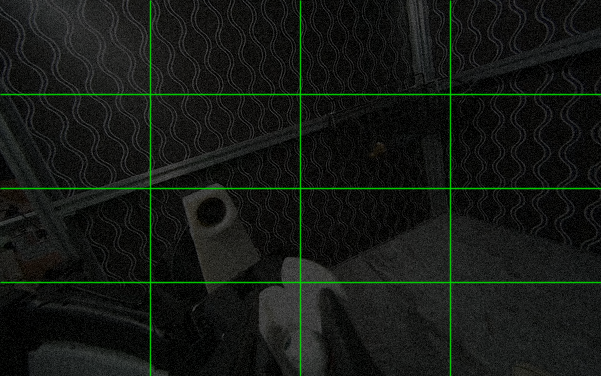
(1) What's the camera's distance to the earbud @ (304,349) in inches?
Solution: 3.1 inches
